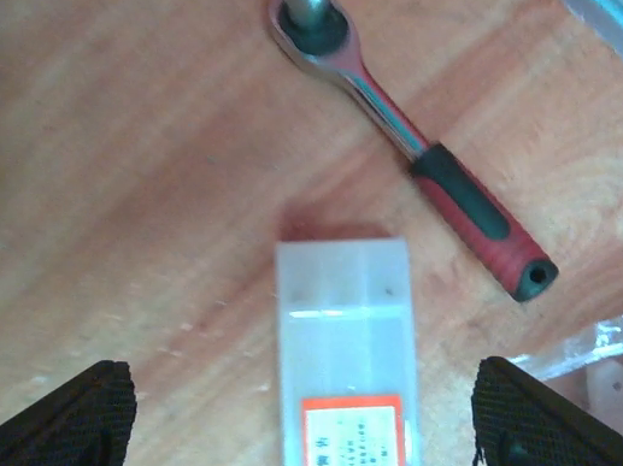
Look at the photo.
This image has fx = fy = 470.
Give me the depth of pixel [398, 243]. Measure in mm. Answer in a sentence. Relative to the camera, pixel [398, 243] sits at a depth of 170mm.
I'm checking: the labelled case at pixel [346, 379] further than 80mm from the camera? (Y/N) Y
Determine whether pixel [352, 364] or pixel [411, 15] is closer to the camera. Answer in a sentence. From the camera's viewpoint, the closer of pixel [352, 364] and pixel [411, 15] is pixel [352, 364].
Give me the depth of the ratchet at pixel [400, 139]. Measure in mm. Answer in a sentence. The distance between the lens and the ratchet at pixel [400, 139] is 183mm.
Looking at this photo, what's the depth of pixel [482, 224]? Measure in mm. Answer in a sentence. Pixel [482, 224] lies at roughly 172mm from the camera.
For this image, determine the depth of pixel [499, 77]. Measure in mm. Answer in a sentence. The camera sees pixel [499, 77] at a depth of 196mm.
Estimate the camera's range to pixel [448, 322]. Measure in mm. Answer in a sentence. From where the picture was taken, pixel [448, 322] is about 186mm away.
